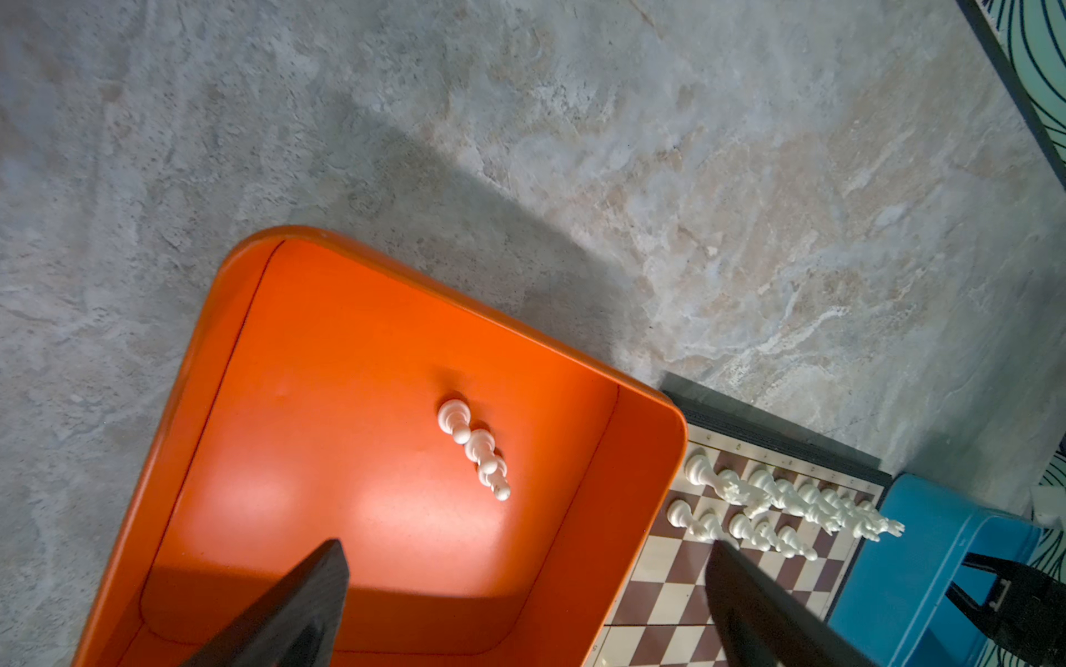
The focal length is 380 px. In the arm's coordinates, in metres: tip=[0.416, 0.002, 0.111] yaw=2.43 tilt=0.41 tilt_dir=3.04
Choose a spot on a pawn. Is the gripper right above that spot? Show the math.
Pawn: pixel (453, 415)
Going straight down, the gripper lands at: (459, 421)
Gap right in the image: about -0.001 m
Gap up in the image: about -0.001 m
Image right, in the arm's axes = (cos(yaw), sin(yaw)) = (cos(2.43), sin(2.43)) = (-0.757, 0.653)
Image up, in the arm's axes = (-sin(yaw), cos(yaw)) = (-0.653, -0.757)
Move = gap right * image right + gap up * image up = -0.001 * (-0.757, 0.653) + (-0.001) * (-0.653, -0.757) = (0.001, 0.000) m
Target = tip + move = (0.416, 0.002) + (0.001, 0.000) = (0.417, 0.002) m
Length of the move = sqrt(0.001^2 + 0.000^2) = 0.001 m
Lined up (within 0.02 m)? 0.001 < 0.02, so yes
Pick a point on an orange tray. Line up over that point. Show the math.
Orange tray: pixel (301, 450)
Going straight down, the gripper lands at: (459, 421)
Gap right in the image: about -0.066 m
Gap up in the image: about -0.009 m
Image right, in the arm's axes = (cos(yaw), sin(yaw)) = (cos(2.43), sin(2.43)) = (-0.757, 0.653)
Image up, in the arm's axes = (-sin(yaw), cos(yaw)) = (-0.653, -0.757)
Move = gap right * image right + gap up * image up = -0.066 * (-0.757, 0.653) + (-0.009) * (-0.653, -0.757) = (0.056, -0.036) m
Target = tip + move = (0.416, 0.002) + (0.056, -0.036) = (0.472, -0.034) m
Length of the move = sqrt(0.056^2 + (-0.036)^2) = 0.067 m
Lined up already (within 0.02 m)? 0.067 >= 0.02, so no
